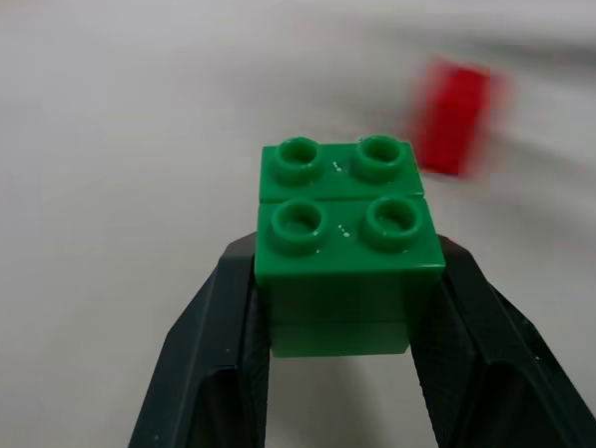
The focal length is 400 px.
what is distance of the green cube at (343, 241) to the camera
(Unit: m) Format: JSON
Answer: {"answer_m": 0.072}
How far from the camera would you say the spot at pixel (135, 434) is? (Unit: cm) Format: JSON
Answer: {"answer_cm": 5.3}
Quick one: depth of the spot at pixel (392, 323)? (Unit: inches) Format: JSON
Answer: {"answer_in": 3.2}
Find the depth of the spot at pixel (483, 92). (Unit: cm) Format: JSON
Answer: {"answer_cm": 17.5}
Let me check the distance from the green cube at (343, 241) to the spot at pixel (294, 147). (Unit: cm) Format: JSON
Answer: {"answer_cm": 2.4}
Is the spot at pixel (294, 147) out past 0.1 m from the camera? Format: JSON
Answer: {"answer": false}
